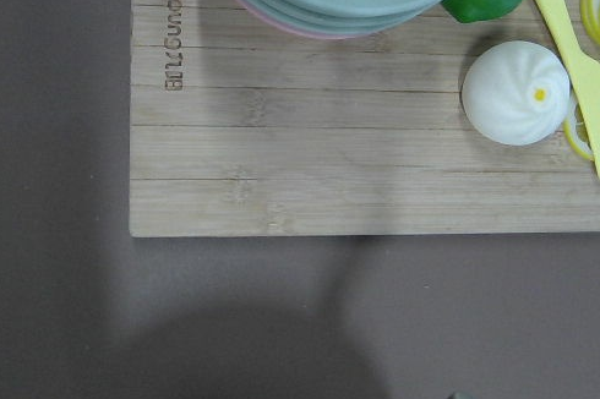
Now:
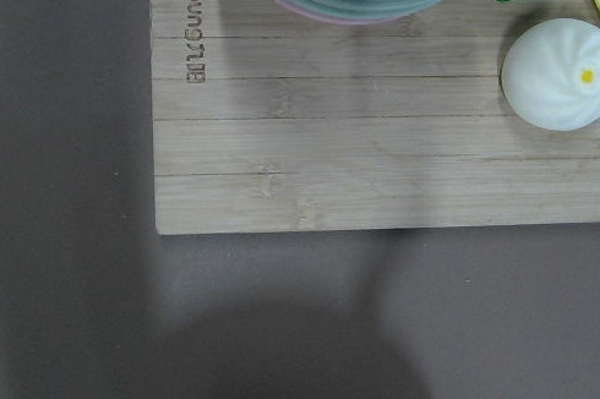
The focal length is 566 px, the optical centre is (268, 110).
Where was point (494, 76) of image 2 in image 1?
[455, 92]
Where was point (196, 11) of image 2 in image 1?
[176, 21]
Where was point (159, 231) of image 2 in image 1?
[132, 234]
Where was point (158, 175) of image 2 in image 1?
[133, 179]
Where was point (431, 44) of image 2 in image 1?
[398, 61]
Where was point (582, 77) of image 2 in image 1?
[535, 96]
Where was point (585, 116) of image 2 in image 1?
[538, 132]
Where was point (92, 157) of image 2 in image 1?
[68, 160]
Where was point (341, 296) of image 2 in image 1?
[306, 300]
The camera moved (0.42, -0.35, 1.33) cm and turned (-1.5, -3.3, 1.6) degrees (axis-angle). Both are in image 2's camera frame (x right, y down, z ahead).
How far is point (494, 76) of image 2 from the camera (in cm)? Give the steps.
Same point in image 1: (455, 92)
Lens distortion: small
Without the rotation = (455, 92) rotated by (1.5, 3.3, -1.6) degrees = (491, 71)
Disparity in y = 71 - 76 = -5 px, too small to triangulate
Depth ≈ 31.8 cm
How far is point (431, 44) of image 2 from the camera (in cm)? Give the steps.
Same point in image 1: (398, 61)
Lens distortion: small
Without the rotation = (398, 61) rotated by (1.5, 3.3, -1.6) degrees = (432, 41)
Disparity in y = 41 - 44 = -3 px, too small to triangulate
Depth ≈ 31.4 cm
